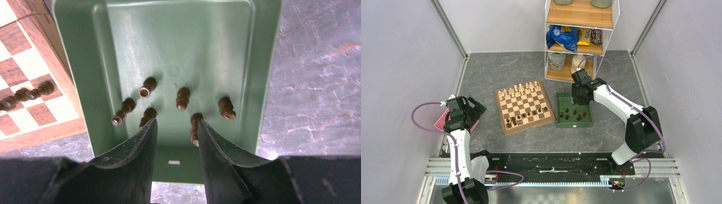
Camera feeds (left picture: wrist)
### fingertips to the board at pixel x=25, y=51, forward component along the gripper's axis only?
Around 9.2 centimetres

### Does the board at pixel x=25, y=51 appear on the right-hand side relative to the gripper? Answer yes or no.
No

